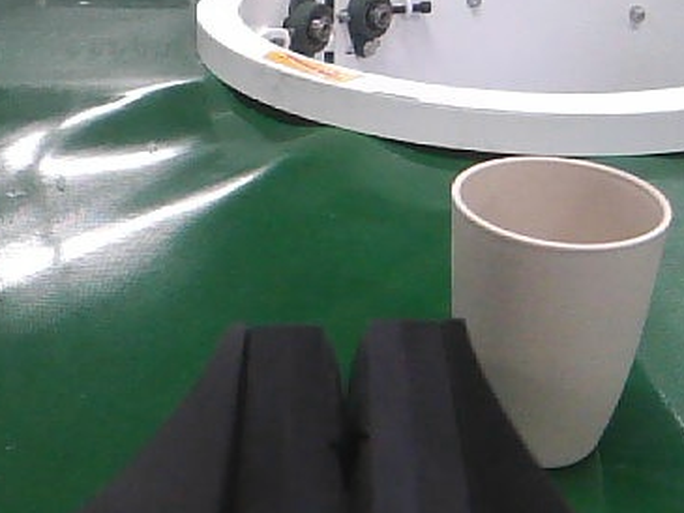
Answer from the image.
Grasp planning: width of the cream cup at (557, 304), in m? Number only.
0.069
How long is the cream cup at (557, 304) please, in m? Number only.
0.116
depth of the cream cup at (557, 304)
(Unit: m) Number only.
0.309
